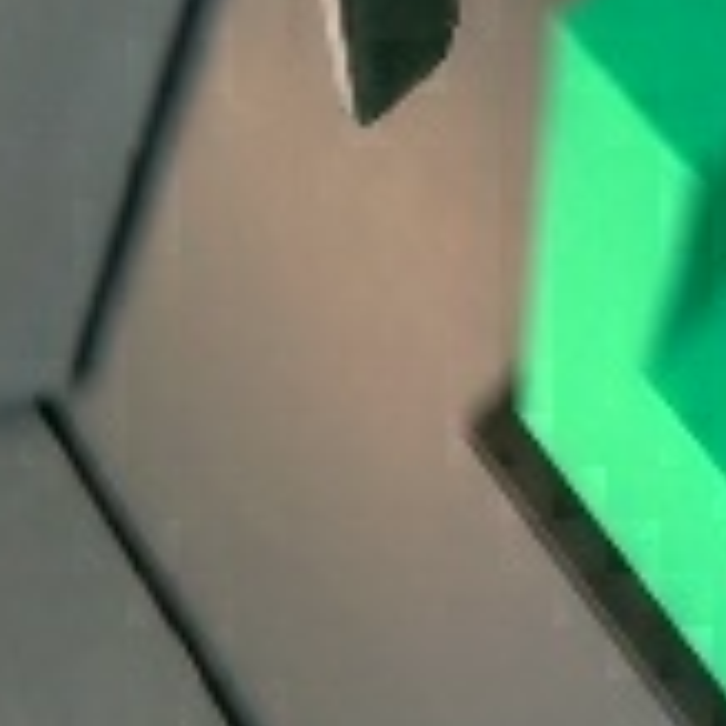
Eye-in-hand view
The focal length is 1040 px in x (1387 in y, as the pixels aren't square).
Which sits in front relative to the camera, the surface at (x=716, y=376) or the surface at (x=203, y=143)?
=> the surface at (x=716, y=376)
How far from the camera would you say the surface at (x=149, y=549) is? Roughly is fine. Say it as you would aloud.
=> thirty-nine centimetres
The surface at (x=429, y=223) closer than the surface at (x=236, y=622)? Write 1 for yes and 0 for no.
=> 1
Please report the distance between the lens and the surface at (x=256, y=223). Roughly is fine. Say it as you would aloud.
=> thirty-four centimetres
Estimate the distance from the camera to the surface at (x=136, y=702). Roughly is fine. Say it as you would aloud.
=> thirty-seven centimetres
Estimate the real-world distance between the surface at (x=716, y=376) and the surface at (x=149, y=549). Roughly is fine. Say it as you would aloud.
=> twenty-five centimetres
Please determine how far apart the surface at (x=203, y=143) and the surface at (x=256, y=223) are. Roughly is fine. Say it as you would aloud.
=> three centimetres
